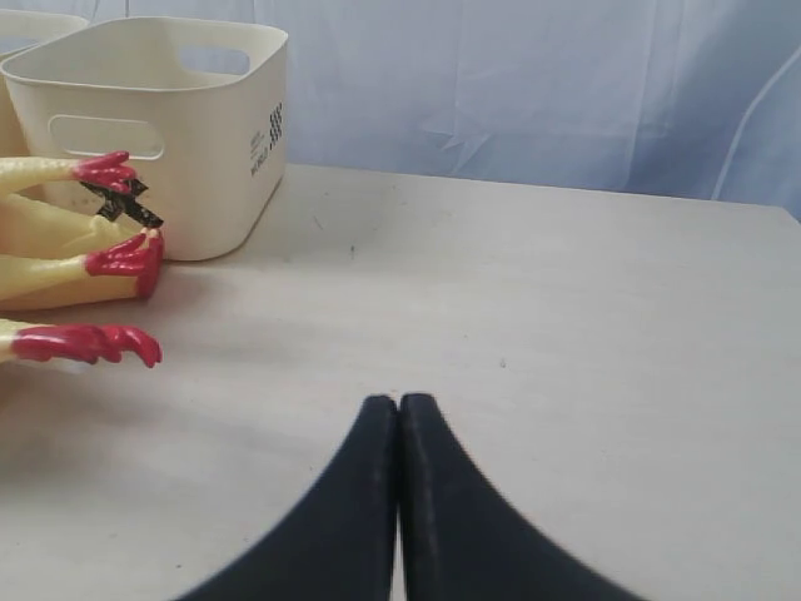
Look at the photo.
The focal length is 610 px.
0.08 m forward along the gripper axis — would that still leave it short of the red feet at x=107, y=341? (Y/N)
Y
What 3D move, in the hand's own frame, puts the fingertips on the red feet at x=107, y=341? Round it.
It's 0.14 m left, 0.06 m down and 0.16 m forward.
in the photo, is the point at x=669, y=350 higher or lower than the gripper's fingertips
The point at x=669, y=350 is higher in the photo.
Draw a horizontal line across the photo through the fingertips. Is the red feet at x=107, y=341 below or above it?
The red feet at x=107, y=341 appears above the fingertips in the photo.
